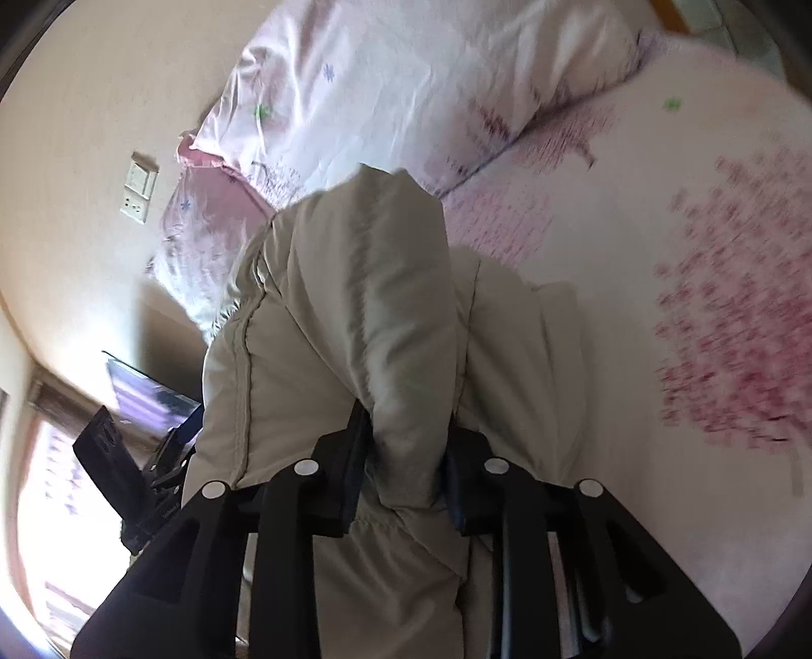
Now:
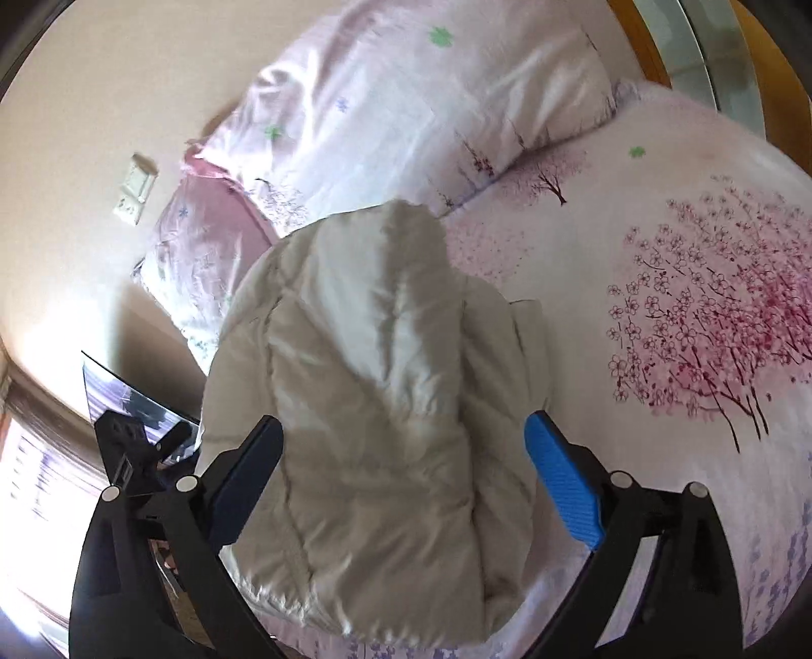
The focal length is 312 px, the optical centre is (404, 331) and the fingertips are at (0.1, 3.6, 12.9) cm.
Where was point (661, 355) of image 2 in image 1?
[722, 361]
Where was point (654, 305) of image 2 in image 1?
[713, 292]
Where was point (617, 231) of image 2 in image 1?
[660, 196]
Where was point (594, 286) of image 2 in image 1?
[637, 265]
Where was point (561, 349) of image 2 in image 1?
[600, 349]
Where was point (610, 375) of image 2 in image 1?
[660, 387]
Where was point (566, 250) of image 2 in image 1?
[600, 220]
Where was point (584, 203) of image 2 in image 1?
[617, 164]
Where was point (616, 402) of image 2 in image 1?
[666, 425]
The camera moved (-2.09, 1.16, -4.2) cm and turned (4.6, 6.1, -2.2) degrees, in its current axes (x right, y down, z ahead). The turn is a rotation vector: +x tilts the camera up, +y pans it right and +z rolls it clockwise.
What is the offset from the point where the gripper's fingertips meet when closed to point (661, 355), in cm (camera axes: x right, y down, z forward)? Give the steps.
Match in image 1: (722, 361)
Lens distortion: too large to triangulate
Depth ~ 13.3 cm
Right of the camera ~ 14.7 cm
Down from the camera ~ 1.3 cm
Offset = (right, down, depth) - fingertips = (14.7, 1.3, 13.3) - (0.1, 3.6, 12.9) = (14.6, -2.3, 0.4) cm
Would closing now pinch that exact spot? no
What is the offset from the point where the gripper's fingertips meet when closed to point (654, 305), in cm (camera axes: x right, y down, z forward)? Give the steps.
Match in image 1: (713, 292)
Lens distortion: large, but it has little effect on this depth
Corrected for the turn = (713, 292) rotated by (-4.6, -6.1, 2.2) degrees = (653, 330)
Disparity in y = 330 - 305 = 25 px
Pixels from centre = 330 - 331 = -1 px
Depth = (focal length * move down - pixels from centre * move ahead) / disparity = (312 * 1.16 - (-1) * (-4.2)) / 25 = (361.92 - 4.2) / 25 = 357.72 / 25 = 14.3 cm
Right of the camera ~ 15.2 cm
Down from the camera ~ -1.6 cm
Offset = (right, down, depth) - fingertips = (15.2, -1.6, 14.3) - (0.1, 3.6, 12.9) = (15.1, -5.2, 1.4) cm
Would closing now pinch that exact spot? no
